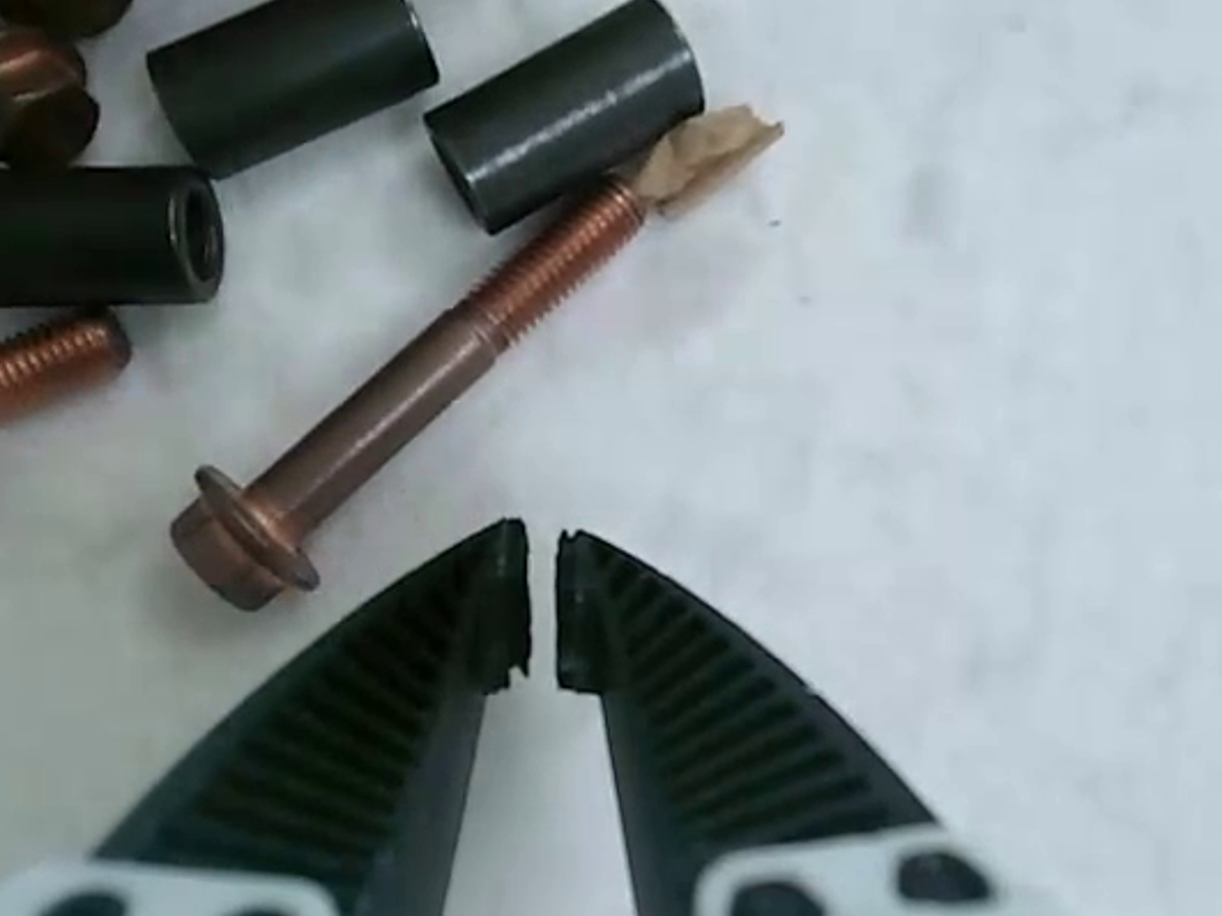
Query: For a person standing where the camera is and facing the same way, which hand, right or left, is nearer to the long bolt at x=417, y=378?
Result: left
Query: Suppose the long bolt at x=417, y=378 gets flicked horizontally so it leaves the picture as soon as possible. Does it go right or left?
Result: left
